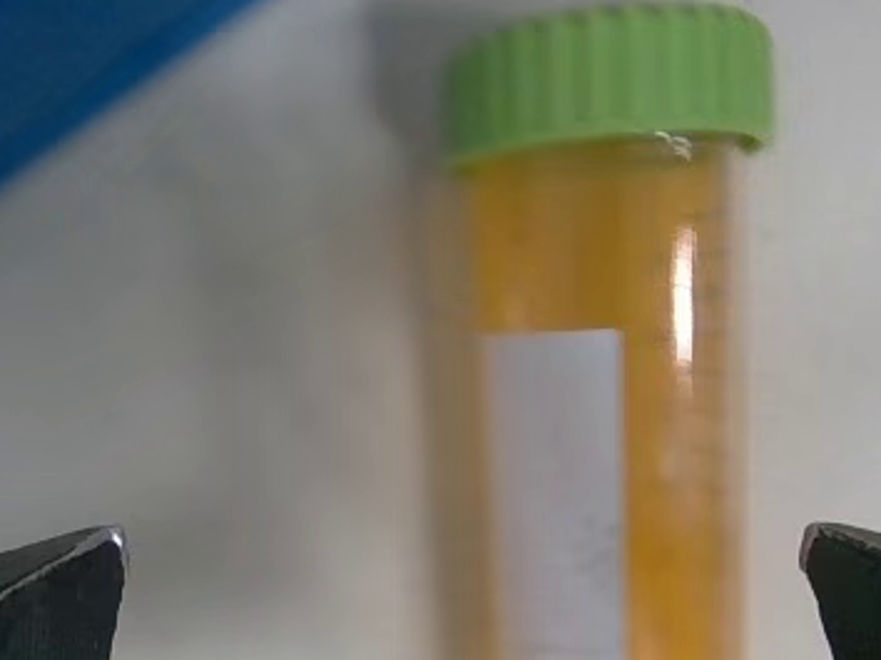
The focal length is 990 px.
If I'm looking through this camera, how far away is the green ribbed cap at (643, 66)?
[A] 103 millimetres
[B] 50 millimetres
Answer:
[A] 103 millimetres
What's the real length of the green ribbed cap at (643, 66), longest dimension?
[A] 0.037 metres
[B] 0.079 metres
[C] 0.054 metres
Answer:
[A] 0.037 metres
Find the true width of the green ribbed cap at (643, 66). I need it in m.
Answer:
0.013 metres
